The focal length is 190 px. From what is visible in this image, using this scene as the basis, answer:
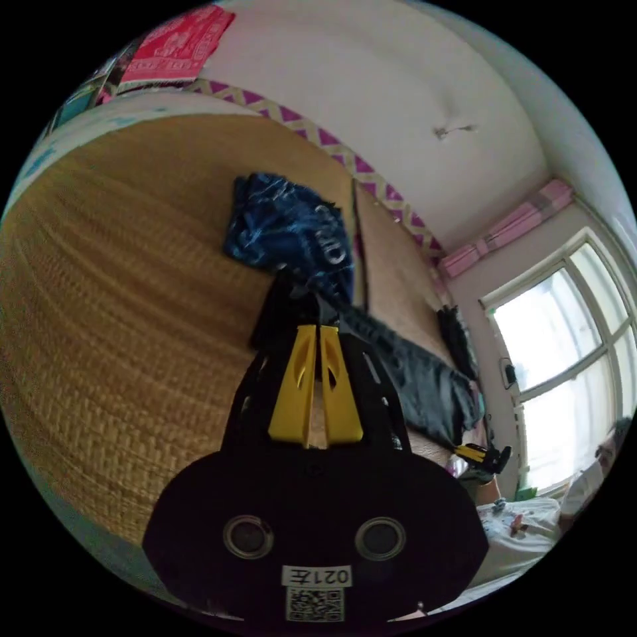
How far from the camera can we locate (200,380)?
0.184 metres

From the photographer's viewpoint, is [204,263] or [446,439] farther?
[446,439]

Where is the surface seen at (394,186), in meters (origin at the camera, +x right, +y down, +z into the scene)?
(0.724, -1.351, 1.485)

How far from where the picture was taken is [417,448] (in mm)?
397

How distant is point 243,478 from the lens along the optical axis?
0.137 feet

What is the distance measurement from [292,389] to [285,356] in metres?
0.021

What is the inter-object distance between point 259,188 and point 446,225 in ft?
7.284

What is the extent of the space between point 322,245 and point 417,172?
184.0 cm

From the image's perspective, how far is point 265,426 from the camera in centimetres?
6.3

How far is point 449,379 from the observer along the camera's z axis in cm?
67.4

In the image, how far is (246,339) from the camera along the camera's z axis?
24.2cm

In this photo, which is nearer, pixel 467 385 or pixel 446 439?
pixel 446 439

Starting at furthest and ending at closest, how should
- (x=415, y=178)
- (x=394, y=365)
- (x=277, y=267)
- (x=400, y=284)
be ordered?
(x=415, y=178), (x=400, y=284), (x=394, y=365), (x=277, y=267)

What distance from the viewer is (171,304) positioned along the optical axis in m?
0.192

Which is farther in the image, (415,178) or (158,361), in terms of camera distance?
(415,178)

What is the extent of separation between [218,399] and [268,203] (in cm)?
36.2

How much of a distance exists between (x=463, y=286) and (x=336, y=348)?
230.7 centimetres

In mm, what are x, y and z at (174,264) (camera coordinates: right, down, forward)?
(-208, -84, 210)

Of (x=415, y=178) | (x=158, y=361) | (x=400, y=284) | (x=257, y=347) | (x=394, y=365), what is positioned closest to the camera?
(x=158, y=361)

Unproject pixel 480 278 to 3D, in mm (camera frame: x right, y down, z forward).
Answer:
(1734, -496, 1583)

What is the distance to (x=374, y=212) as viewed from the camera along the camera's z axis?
1.134 metres

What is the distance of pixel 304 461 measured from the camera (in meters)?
0.048

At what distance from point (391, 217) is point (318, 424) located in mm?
1763
